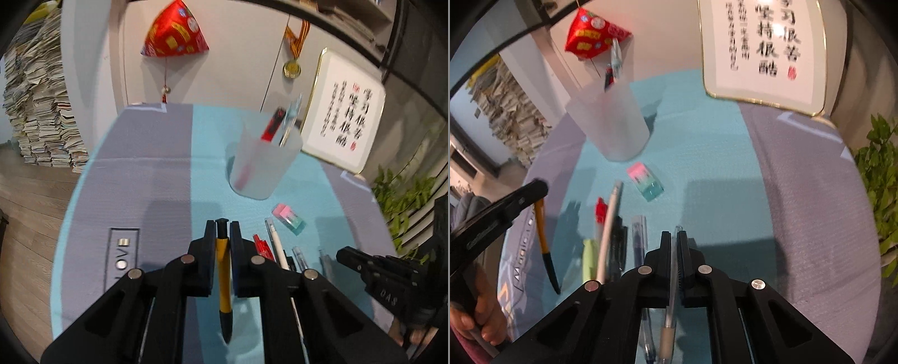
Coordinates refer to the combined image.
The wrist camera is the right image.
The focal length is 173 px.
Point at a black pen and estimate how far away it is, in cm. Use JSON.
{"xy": [617, 246], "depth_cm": 15.1}
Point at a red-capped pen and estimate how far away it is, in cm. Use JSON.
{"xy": [600, 210], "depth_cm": 17.4}
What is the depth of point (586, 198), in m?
0.198
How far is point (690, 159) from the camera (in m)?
0.187
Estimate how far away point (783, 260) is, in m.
0.112
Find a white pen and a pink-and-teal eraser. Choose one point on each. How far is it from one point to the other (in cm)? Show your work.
White pen: pixel (608, 223), depth ≈ 15.9 cm
Pink-and-teal eraser: pixel (645, 182), depth ≈ 17.4 cm
Difference in the image plane ≈ 5.4 cm
Depth difference = 17.4 - 15.9 = 1.5 cm
Straight-line distance = √(difference in the image plane² + depth difference²) = √(5.4² + 1.5²) = 5.6 cm
